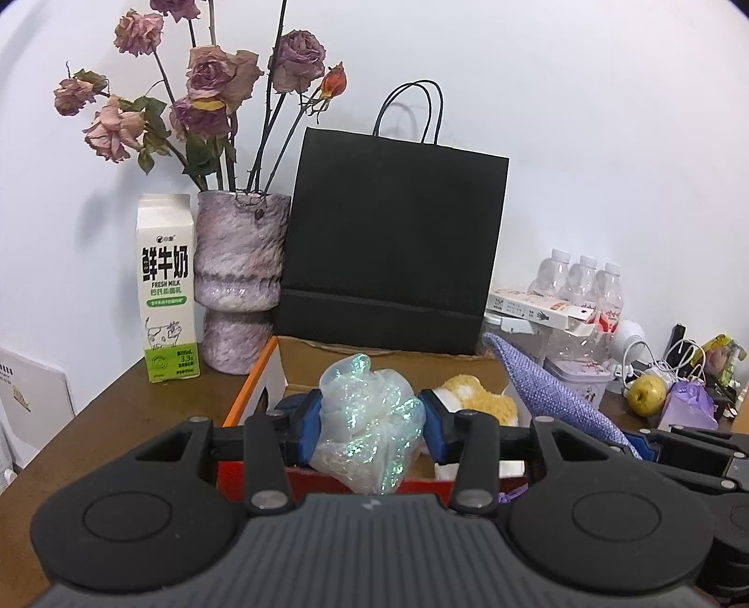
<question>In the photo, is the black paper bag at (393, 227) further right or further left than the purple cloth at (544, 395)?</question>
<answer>left</answer>
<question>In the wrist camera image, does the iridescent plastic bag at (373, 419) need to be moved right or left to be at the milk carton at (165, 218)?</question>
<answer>left</answer>
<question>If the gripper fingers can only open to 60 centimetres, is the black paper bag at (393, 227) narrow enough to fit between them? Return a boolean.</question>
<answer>true</answer>
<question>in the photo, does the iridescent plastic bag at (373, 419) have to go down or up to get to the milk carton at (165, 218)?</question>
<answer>up</answer>
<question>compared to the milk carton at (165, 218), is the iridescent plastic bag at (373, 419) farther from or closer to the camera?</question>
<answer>closer</answer>
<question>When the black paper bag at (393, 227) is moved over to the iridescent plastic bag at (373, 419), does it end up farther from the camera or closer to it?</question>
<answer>closer</answer>
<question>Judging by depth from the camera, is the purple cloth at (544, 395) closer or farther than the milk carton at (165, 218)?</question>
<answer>closer</answer>
